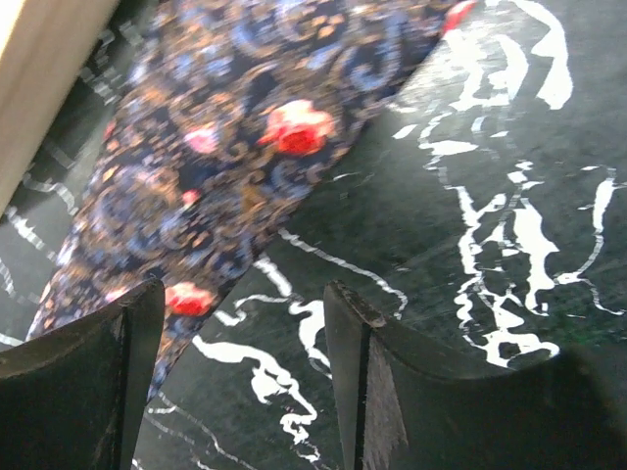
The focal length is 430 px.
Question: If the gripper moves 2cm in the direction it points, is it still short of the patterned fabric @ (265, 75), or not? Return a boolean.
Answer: True

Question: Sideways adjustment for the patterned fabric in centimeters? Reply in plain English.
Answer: Probably 0.9cm to the right.

